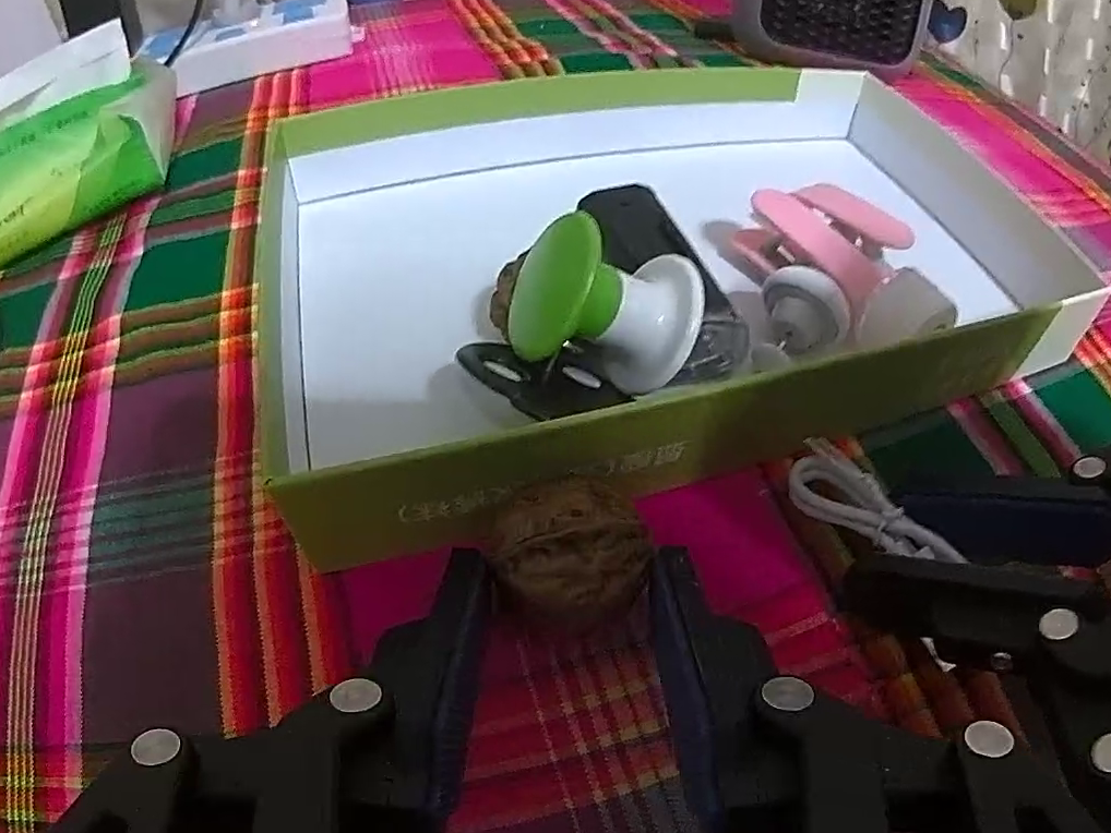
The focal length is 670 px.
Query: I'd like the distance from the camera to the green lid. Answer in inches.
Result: 5.3 in
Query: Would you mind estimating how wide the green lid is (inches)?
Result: 0.9 in
